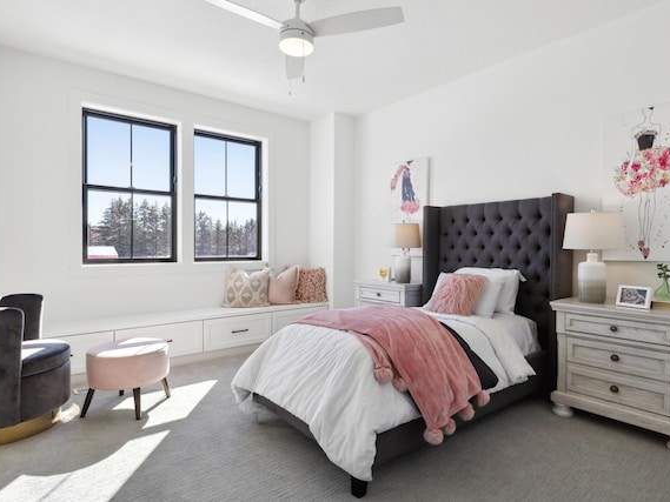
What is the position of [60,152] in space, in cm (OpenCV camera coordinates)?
(-245, -89, 368)

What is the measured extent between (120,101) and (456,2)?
3157 millimetres

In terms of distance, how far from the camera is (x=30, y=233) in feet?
11.6

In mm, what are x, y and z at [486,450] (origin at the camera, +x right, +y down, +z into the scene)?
(849, 1116, 2233)

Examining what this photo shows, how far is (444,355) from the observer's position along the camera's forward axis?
2.25 m

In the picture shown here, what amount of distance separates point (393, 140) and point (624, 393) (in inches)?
127

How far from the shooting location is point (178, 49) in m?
3.38

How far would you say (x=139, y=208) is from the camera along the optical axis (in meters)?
4.20

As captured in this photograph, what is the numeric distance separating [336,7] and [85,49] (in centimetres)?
222

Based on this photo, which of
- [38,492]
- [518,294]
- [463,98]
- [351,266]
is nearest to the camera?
[38,492]

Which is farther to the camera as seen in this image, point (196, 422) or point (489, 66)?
point (489, 66)

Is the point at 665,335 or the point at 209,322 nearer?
the point at 665,335

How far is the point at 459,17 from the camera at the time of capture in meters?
2.81

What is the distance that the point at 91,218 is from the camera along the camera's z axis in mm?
3945

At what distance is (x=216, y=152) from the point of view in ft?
15.6

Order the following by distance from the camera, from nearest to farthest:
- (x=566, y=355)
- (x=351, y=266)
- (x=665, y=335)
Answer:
1. (x=665, y=335)
2. (x=566, y=355)
3. (x=351, y=266)

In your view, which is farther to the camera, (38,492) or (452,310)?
(452,310)

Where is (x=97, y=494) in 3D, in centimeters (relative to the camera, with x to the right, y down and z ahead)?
(-109, 112, 188)

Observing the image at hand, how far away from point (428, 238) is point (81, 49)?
135 inches

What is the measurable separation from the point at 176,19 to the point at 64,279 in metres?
2.45

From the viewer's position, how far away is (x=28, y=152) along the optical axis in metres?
3.54

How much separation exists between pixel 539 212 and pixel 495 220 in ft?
1.31

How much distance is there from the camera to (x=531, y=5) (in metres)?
2.67
